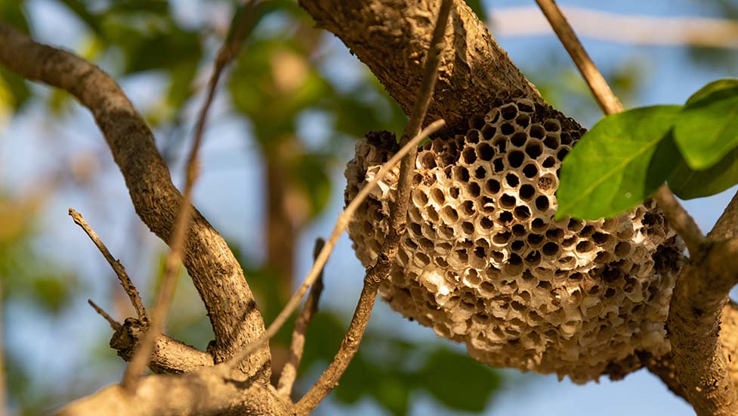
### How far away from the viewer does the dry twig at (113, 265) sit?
Roughly 422 millimetres.

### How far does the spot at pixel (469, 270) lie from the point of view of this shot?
The depth is 476 millimetres.

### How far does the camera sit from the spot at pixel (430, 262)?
478 millimetres.

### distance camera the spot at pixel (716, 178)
The depth is 420 millimetres.

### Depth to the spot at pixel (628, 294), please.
It's roughly 480 millimetres from the lens.

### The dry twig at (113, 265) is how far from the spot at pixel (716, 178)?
204 millimetres

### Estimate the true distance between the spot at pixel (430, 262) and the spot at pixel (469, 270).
Straight line: 15 millimetres.

